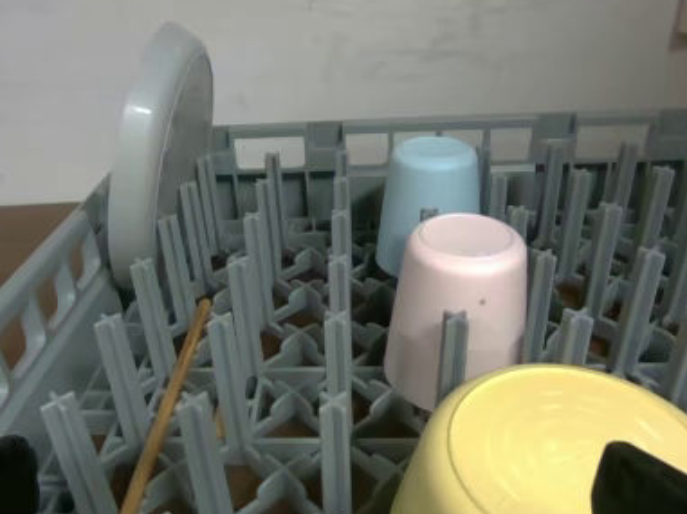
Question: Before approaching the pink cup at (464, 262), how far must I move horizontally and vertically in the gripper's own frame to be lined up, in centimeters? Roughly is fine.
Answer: Right by 7cm; down by 4cm

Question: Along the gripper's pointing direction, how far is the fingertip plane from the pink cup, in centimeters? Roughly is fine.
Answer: 17cm

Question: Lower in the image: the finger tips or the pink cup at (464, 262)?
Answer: The finger tips

